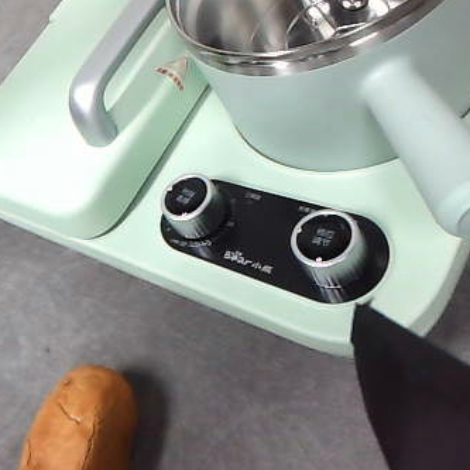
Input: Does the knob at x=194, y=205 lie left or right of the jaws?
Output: Right
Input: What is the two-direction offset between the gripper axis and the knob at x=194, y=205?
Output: Right by 2.3 cm / down by 7.0 cm
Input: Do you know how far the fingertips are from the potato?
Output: 23.5 cm
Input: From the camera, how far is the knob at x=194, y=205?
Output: 35.1 cm
